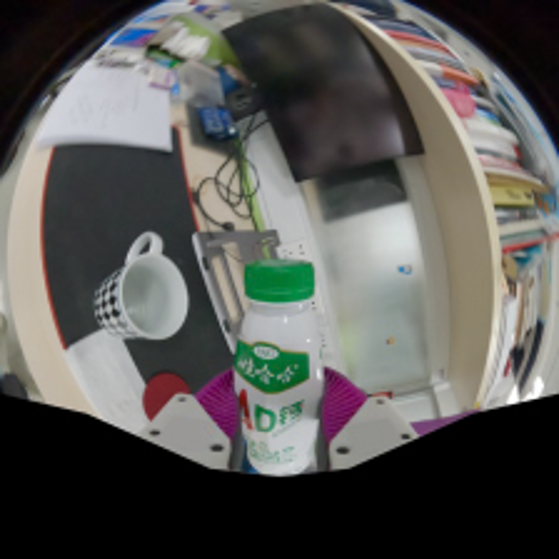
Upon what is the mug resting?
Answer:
On the black mat.
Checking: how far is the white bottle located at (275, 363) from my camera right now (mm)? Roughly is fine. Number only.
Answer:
94
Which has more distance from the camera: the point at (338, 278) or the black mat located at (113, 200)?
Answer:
point at (338, 278)
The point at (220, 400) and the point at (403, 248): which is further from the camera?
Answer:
point at (403, 248)
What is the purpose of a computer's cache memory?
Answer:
Cache memory stores frequently used data so that the processor can access it quickly.
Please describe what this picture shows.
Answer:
A gripper with purple pads holds a white bottle with a green cap above a cluttered desk, where a checked mug, a black mat, cables, a dark screen and shelves of books and papers are visible.
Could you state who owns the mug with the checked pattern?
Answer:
The photo does not reveal who owns the mug.
